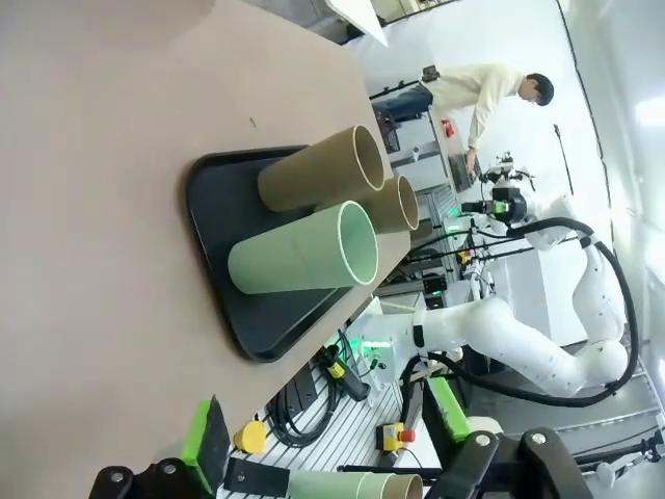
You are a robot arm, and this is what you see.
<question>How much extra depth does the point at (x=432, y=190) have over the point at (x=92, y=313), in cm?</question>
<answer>245.6 centimeters</answer>
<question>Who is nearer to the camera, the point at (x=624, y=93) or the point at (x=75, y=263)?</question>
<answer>The point at (x=75, y=263)</answer>
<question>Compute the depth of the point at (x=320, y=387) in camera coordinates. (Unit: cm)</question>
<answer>80.4 centimeters</answer>
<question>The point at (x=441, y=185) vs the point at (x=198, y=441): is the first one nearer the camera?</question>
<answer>No</answer>
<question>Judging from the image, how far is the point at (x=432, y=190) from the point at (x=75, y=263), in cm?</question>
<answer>269.5 centimeters</answer>
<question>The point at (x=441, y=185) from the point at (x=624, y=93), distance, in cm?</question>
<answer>213.8 centimeters</answer>
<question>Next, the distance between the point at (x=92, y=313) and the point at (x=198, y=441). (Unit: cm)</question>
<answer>24.2 centimeters</answer>
